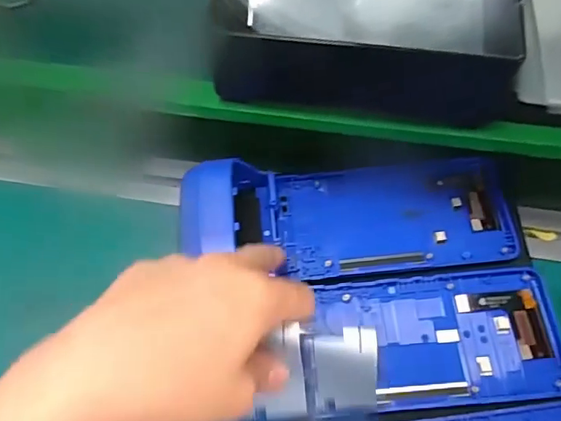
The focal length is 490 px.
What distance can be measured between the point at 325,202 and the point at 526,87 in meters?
0.15

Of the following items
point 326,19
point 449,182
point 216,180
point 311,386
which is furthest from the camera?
point 449,182

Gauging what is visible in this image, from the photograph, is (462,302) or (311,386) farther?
(462,302)

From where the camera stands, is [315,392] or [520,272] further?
[520,272]

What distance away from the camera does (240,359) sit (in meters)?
0.19

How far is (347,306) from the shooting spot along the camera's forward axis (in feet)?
1.06

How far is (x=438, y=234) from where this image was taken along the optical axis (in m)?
0.34

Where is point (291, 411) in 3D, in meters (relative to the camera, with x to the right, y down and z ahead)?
(0.006, 0.103, 0.250)

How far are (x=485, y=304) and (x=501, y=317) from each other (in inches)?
0.46

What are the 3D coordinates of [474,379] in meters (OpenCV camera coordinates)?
(0.119, 0.104, 0.302)

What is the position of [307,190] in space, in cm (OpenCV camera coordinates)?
(2.0, -1.5, 36.2)

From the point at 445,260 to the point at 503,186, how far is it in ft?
0.23

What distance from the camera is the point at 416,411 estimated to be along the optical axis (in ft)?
0.97

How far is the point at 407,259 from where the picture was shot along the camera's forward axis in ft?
1.11

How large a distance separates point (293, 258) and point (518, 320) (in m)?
0.15

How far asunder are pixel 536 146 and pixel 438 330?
5.01 inches

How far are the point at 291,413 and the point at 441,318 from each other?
12.6cm

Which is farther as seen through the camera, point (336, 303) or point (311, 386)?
point (336, 303)

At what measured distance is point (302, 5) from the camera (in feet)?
0.93

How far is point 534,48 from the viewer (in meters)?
0.28

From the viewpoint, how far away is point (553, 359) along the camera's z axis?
12.10 inches

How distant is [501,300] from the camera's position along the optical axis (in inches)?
12.72

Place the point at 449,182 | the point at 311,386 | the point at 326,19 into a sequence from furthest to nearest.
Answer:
the point at 449,182 > the point at 326,19 > the point at 311,386
